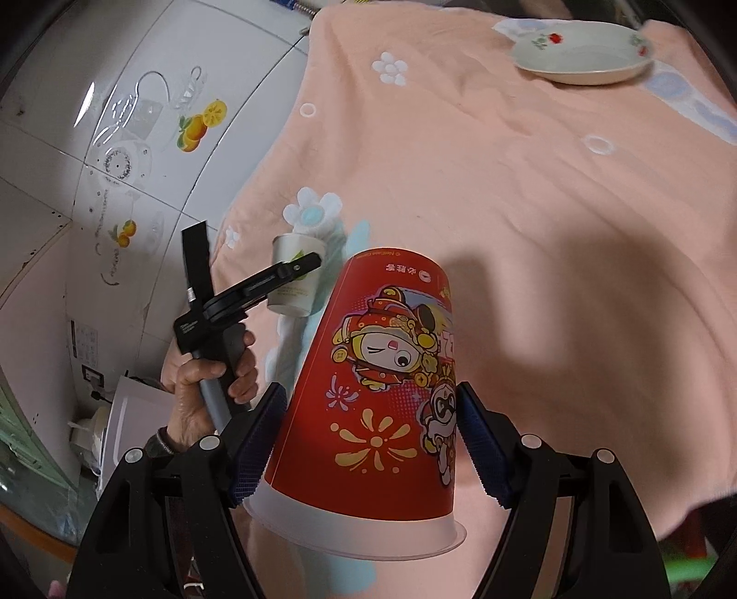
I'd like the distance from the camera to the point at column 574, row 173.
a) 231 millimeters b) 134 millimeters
b
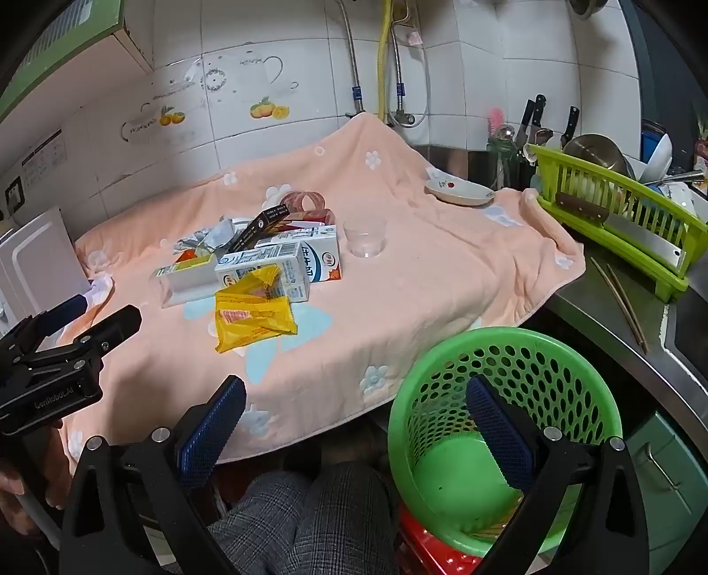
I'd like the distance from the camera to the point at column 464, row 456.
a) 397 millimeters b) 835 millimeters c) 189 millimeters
a
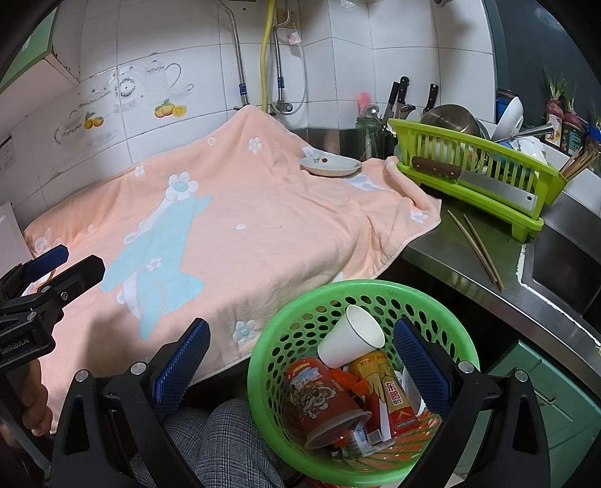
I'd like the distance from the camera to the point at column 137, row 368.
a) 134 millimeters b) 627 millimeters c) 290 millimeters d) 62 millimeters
d
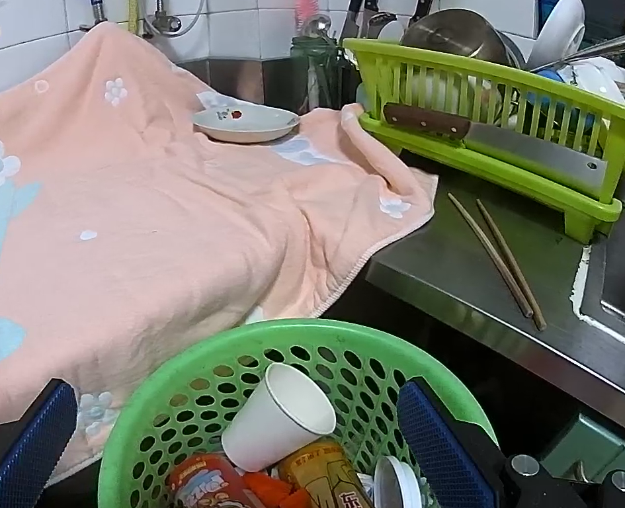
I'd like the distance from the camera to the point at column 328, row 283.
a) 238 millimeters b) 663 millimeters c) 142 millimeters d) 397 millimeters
d
